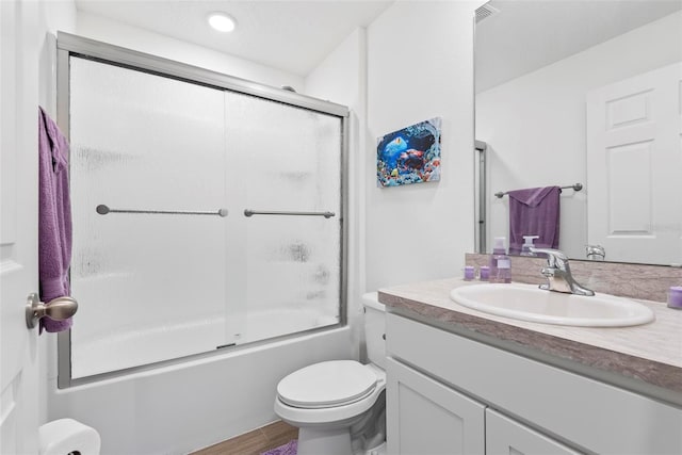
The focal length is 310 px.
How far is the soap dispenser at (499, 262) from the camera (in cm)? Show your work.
Endpoints: (501, 237), (501, 282)
True span ≈ 17.4 cm
Apparent span = 282 - 237 = 45 px
Distance from the camera = focal length × true span / apparent span = 310 × 17.4 / 45 = 119.9 cm
